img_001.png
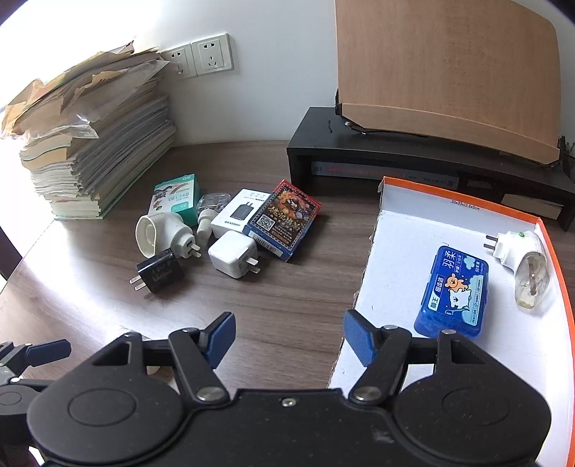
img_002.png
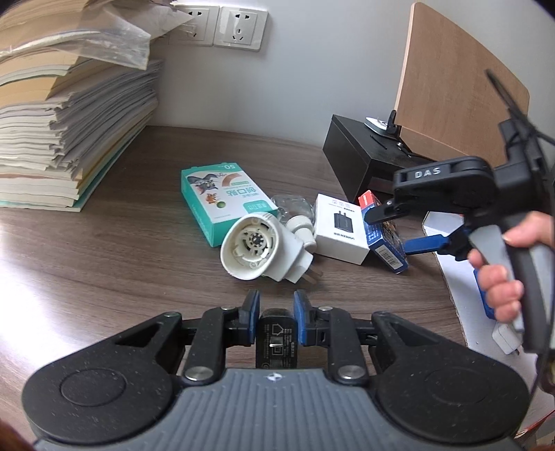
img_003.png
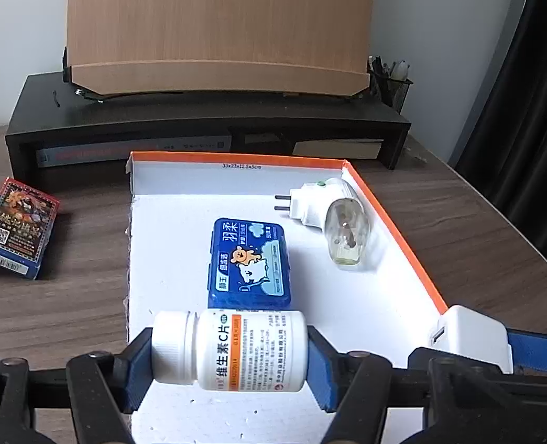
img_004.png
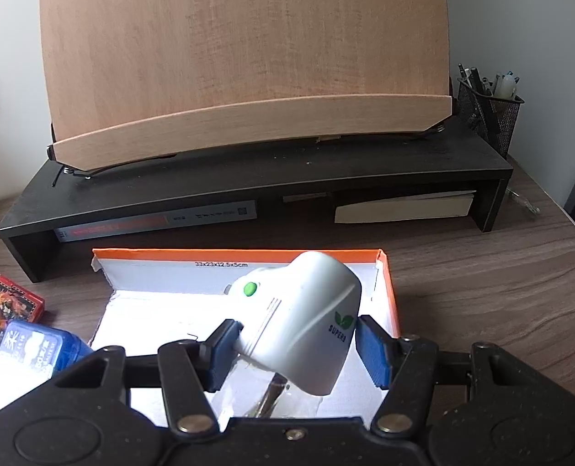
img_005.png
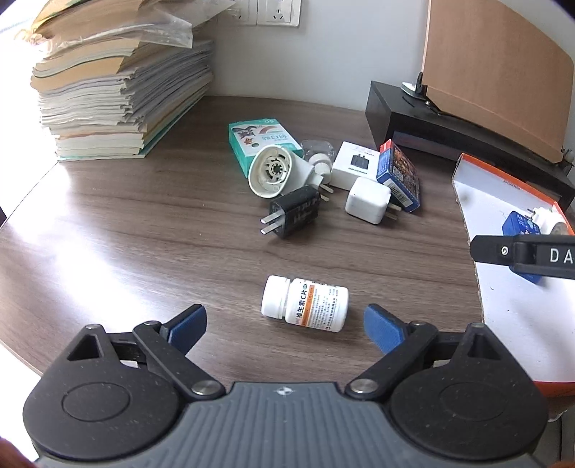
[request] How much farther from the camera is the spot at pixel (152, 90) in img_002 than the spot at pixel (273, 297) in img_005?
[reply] 20.5 cm
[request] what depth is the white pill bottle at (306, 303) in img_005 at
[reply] 17.3 cm
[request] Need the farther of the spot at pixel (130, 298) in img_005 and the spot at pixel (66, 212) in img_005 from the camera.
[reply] the spot at pixel (66, 212) in img_005
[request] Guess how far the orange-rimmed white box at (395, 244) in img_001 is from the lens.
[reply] 29.2 cm
